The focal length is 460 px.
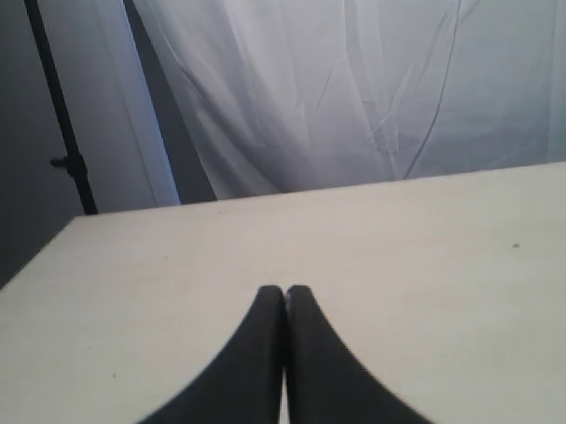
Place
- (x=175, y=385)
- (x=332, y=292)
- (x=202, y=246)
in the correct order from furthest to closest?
(x=202, y=246) → (x=332, y=292) → (x=175, y=385)

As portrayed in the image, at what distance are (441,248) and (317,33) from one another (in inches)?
15.20

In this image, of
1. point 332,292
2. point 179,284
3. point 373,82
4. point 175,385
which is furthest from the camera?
point 373,82

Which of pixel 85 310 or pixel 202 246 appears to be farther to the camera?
pixel 202 246

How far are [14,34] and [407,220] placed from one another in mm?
700

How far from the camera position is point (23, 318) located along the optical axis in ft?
1.725

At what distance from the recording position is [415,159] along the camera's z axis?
2.521ft

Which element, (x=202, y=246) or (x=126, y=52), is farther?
(x=126, y=52)

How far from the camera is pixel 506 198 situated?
587mm

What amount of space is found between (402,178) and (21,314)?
589 millimetres

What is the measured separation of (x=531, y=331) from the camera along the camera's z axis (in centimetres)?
38.9

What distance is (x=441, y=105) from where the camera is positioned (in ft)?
2.371

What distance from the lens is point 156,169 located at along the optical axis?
860 millimetres

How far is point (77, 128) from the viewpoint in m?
0.831

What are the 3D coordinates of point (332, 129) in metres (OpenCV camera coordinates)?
(0.083, -0.140, 0.767)

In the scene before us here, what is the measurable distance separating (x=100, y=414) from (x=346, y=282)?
0.837ft

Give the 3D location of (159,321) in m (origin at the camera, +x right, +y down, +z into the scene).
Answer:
(-0.127, 0.113, 0.481)

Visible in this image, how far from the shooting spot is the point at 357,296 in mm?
463

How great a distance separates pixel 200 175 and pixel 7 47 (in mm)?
388

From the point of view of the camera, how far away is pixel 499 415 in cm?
32.6

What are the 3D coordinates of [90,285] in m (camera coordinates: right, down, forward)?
(-0.234, 0.089, 0.566)

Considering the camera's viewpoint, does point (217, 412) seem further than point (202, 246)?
No

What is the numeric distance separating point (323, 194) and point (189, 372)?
357 mm
